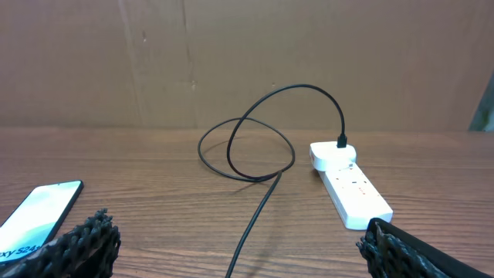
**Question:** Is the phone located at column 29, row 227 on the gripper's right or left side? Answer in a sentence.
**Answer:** To center on the phone located at column 29, row 227, the arm must translate left.

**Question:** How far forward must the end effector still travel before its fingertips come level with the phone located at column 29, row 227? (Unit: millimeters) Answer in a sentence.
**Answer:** Projected onto the approach axis, the distance from the fingertips to the phone located at column 29, row 227 comes to 181mm.

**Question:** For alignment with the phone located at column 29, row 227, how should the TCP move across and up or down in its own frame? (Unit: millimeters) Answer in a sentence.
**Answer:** The sideways and vertical offset from the gripper's axis to the phone located at column 29, row 227 is 292mm to the left and 179mm down.

